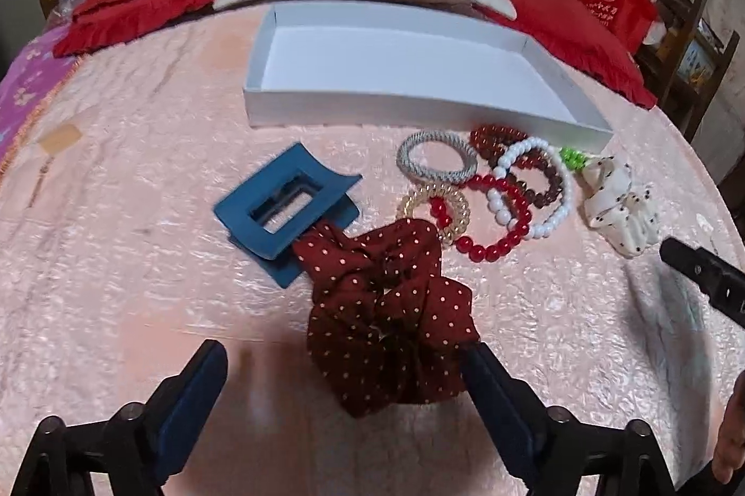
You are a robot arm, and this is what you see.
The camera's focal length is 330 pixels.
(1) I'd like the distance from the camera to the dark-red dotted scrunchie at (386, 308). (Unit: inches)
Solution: 5.2
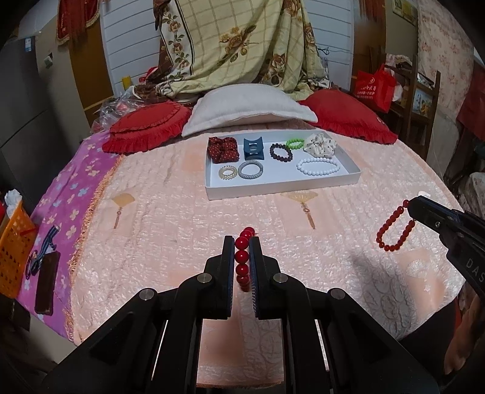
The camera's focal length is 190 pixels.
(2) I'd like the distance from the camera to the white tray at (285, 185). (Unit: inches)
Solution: 13.7
